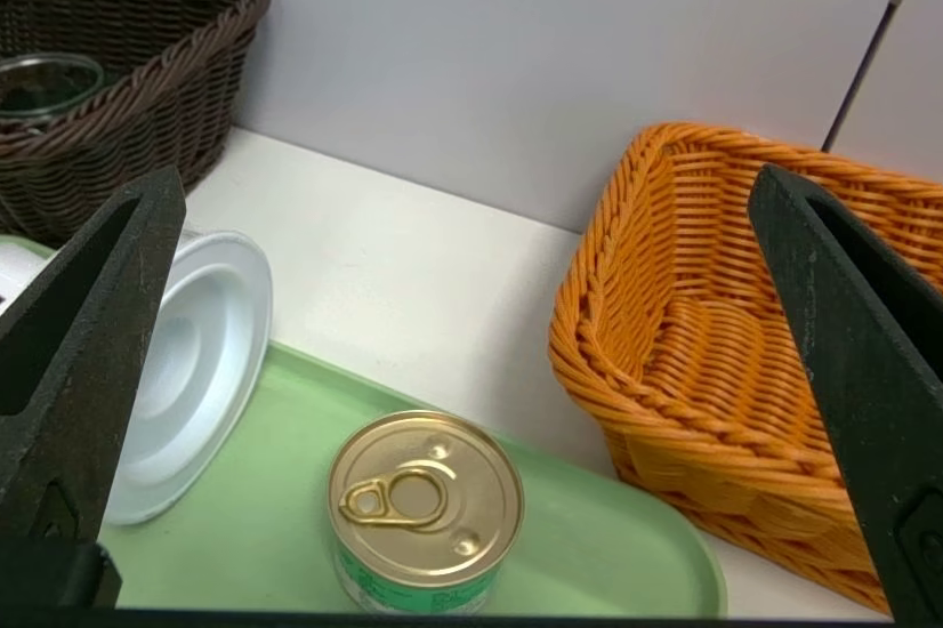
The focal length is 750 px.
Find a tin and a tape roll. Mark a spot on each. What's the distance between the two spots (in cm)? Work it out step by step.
Tin: pixel (425, 504), depth ≈ 24.5 cm
Tape roll: pixel (201, 365), depth ≈ 28.5 cm
Gap in the image plane ≈ 9.3 cm
Depth gap = 28.5 - 24.5 = 4.0 cm
Distance = √(gap in the image plane² + depth gap²) = √(9.3² + 4.0²) = 10.1 cm
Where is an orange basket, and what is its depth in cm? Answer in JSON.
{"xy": [730, 339], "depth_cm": 35.9}
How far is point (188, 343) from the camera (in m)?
0.277
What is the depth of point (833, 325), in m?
0.101
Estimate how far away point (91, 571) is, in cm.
6.3
